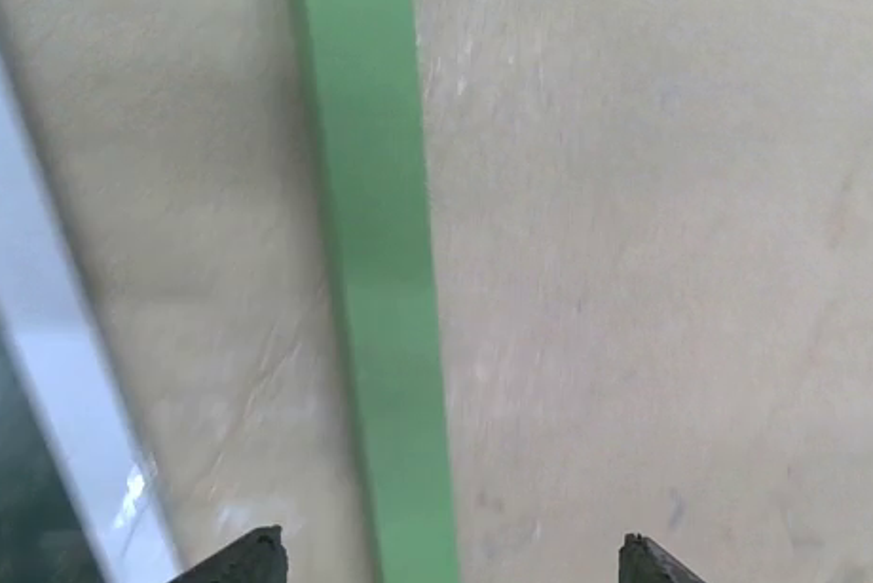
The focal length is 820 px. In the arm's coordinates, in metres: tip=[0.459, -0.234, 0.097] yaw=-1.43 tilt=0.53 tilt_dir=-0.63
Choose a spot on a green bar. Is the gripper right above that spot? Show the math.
Green bar: at (403, 316)
Spot straight below the gripper: (377, 424)
Error right in the picture ≈ 0.008 m
Error up in the picture ≈ 0.025 m
Picture right, in the arm's axes = (cos(yaw), sin(yaw)) = (cos(-1.43), sin(-1.43)) = (0.140, -0.990)
Picture up, in the arm's axes = (-sin(yaw), cos(yaw)) = (0.990, 0.140)
Move = error right * picture right + error up * picture up = 0.008 * (0.140, -0.990) + 0.025 * (0.990, 0.140) = (0.026, -0.004) m
Target = tip + move = (0.459, -0.234) + (0.026, -0.004) = (0.485, -0.238) m
Length of the move = sqrt(0.026^2 + (-0.004)^2) = 0.026 m
Lined up (within 0.02 m)? 0.026 >= 0.02, so no
